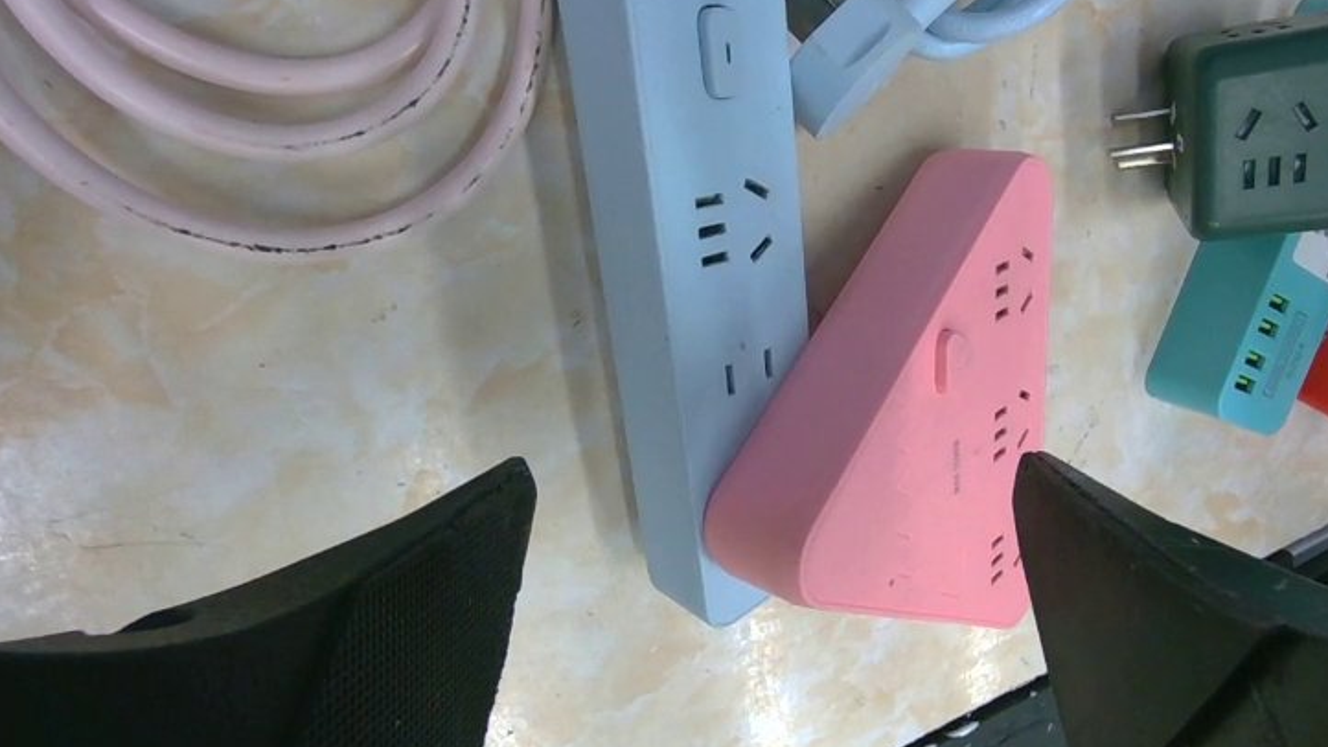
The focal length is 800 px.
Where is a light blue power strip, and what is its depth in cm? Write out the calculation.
Position in the image: (1266, 282)
Edges: (1186, 281), (1322, 338)
Size in the image = √((1322 − 1186)² + (338 − 281)²) = 147 px
Physical size ≈ 5.6 cm
Depth = focal length × physical size / size in the image = 800 × 5.6 / 147 = 30.5 cm
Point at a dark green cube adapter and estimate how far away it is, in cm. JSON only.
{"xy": [1299, 113], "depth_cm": 21.9}
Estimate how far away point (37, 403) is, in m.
0.15
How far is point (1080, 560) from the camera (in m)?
0.12
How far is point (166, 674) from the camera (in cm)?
5.7
